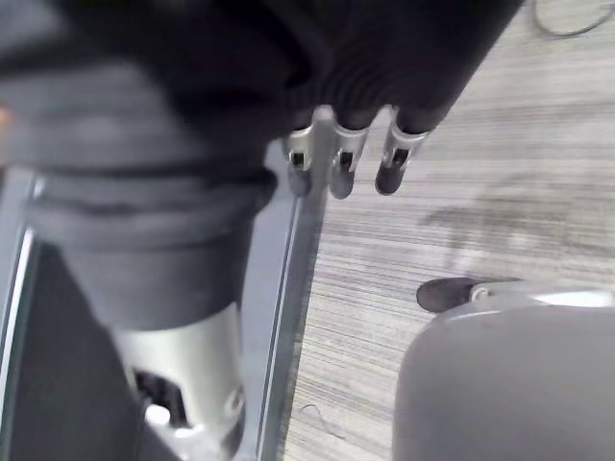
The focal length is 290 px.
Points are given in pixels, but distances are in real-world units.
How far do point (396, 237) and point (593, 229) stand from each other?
1.026 ft

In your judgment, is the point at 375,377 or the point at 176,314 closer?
the point at 176,314

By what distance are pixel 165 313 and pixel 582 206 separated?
0.653 meters

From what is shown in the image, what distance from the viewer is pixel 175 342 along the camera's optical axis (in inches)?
3.28

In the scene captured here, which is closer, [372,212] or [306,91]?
[306,91]

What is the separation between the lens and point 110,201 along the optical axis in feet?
0.207

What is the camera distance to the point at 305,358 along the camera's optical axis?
68.1 cm

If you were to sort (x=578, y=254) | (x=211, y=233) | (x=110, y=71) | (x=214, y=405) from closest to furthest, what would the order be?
(x=110, y=71), (x=211, y=233), (x=214, y=405), (x=578, y=254)

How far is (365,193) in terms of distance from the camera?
2.101 feet

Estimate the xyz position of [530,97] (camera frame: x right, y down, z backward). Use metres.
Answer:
(0.415, -0.259, -0.517)

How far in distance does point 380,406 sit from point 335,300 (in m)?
0.232

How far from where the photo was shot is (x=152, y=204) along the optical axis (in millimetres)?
64

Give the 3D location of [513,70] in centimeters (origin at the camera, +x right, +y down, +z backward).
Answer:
(39.4, -31.6, -53.1)

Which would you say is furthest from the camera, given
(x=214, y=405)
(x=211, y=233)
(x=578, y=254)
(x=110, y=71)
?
(x=578, y=254)

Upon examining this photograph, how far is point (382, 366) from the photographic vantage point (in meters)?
0.604

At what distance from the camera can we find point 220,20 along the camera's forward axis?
48 mm

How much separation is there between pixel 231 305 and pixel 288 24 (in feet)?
0.235

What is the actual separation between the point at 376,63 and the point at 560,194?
0.603 m

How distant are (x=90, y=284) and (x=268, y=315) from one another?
505 mm

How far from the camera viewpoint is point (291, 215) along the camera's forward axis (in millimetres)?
552

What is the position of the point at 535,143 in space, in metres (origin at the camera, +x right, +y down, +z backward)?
(0.418, -0.174, -0.511)

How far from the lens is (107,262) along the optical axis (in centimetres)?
6.9

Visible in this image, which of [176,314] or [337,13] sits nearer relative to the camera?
[337,13]
